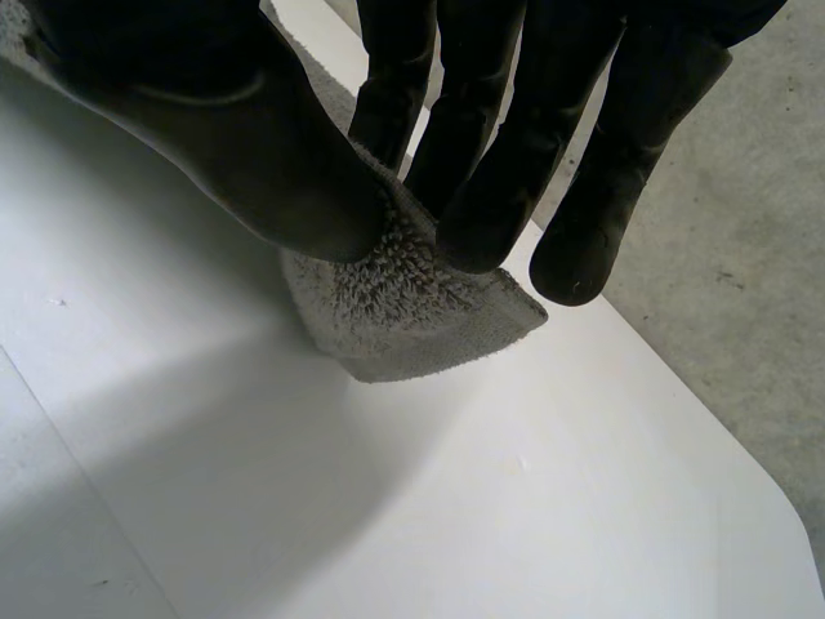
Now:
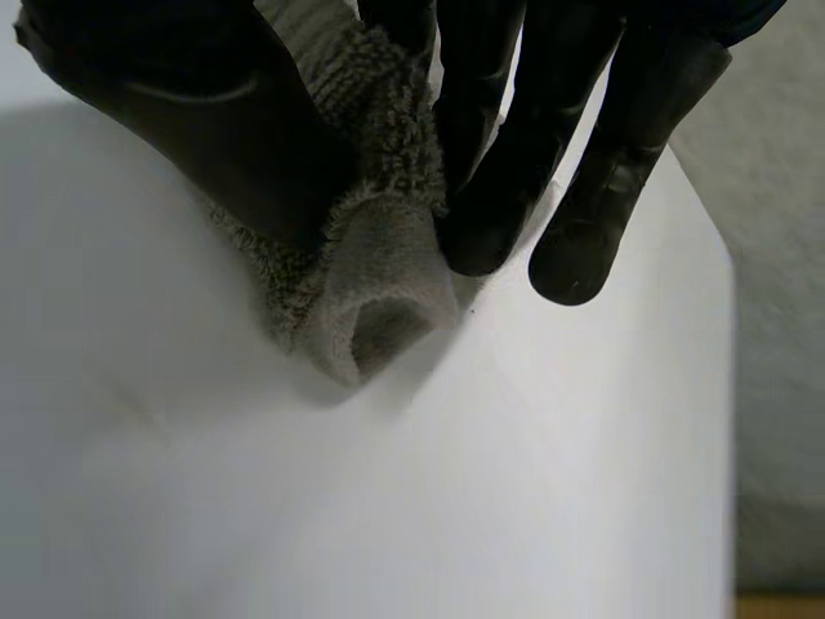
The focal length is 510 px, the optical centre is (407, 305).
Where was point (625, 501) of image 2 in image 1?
out of view
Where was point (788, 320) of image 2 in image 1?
out of view
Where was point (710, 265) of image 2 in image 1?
[780, 550]
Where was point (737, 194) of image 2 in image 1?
[783, 438]
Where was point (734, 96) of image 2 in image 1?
[748, 342]
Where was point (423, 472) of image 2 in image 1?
out of view
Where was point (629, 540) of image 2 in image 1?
out of view
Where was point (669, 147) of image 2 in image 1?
[693, 393]
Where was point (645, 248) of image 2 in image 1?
[699, 599]
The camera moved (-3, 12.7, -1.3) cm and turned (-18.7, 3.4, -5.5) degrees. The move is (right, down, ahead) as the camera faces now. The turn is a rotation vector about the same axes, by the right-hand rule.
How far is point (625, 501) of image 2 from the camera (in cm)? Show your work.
Same point in image 1: out of view, so can't triangulate
Depth by eye ≈ 26.6 cm
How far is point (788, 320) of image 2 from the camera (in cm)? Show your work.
Same point in image 1: out of view, so can't triangulate
Depth by eye ≈ 62.7 cm
